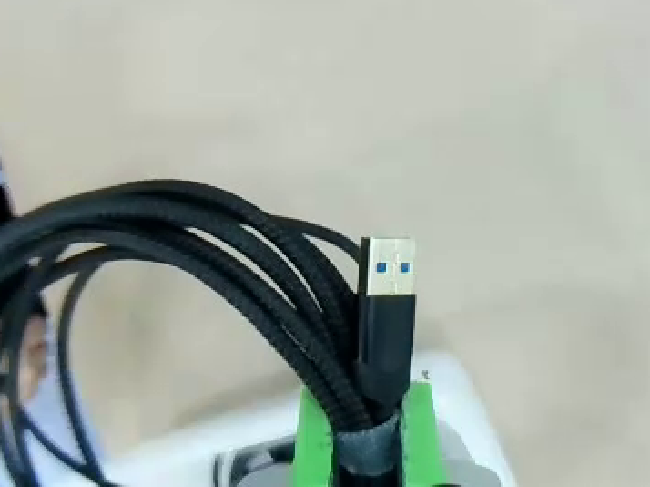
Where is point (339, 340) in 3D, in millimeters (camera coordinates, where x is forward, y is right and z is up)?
(140, 3, -21)

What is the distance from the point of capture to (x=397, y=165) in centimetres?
41.0

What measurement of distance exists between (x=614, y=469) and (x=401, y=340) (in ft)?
1.185

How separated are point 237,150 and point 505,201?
6.99 inches

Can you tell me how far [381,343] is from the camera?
13.3 cm

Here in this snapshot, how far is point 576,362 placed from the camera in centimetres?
40.4

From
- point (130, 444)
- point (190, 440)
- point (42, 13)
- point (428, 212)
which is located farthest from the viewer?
point (130, 444)

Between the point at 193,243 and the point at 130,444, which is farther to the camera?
the point at 130,444

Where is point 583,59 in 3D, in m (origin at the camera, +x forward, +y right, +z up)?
(0.364, 0.152, 0.111)

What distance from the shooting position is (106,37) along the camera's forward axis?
446 millimetres

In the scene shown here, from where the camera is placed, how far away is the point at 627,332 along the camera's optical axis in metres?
0.391

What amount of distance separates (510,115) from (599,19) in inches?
3.21

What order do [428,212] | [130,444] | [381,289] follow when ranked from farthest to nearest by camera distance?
[130,444], [428,212], [381,289]

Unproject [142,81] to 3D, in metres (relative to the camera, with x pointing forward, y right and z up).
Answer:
(0.446, -0.129, 0.114)

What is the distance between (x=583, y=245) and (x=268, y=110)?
8.59 inches

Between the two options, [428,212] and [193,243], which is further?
[428,212]

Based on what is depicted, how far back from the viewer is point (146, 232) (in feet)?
0.466

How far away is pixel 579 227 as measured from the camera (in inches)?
15.21

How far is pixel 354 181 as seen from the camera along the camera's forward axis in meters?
0.420

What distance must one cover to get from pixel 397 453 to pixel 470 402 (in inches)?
10.78

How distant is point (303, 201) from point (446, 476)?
326 mm

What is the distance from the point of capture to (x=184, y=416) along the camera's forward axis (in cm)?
49.8

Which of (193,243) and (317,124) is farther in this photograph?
(317,124)
